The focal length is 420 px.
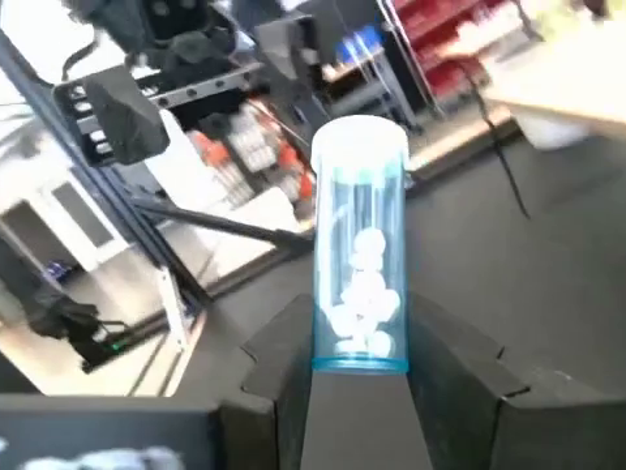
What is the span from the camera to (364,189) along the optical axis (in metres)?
0.108

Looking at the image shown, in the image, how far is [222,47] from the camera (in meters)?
0.297

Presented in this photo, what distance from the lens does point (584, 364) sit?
27.8 cm

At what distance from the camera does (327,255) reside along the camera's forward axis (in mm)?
106

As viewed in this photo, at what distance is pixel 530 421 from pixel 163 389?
61.4cm

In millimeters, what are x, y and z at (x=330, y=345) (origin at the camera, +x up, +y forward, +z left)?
(-25, 96, -4)

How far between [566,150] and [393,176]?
54.5cm

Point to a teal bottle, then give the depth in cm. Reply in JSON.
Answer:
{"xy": [359, 248], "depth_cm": 10.3}

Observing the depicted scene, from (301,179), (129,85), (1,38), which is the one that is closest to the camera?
(129,85)

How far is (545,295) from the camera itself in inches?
13.81

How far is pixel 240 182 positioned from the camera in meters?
2.788

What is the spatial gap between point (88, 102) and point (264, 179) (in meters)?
2.738

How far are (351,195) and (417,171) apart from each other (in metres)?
0.665

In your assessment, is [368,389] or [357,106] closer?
[368,389]

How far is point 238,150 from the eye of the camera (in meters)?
2.719

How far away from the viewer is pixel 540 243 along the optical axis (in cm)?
41.4

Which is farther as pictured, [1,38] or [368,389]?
[1,38]

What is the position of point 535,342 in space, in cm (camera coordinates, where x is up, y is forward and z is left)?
(-8.1, 31.5, -16.7)
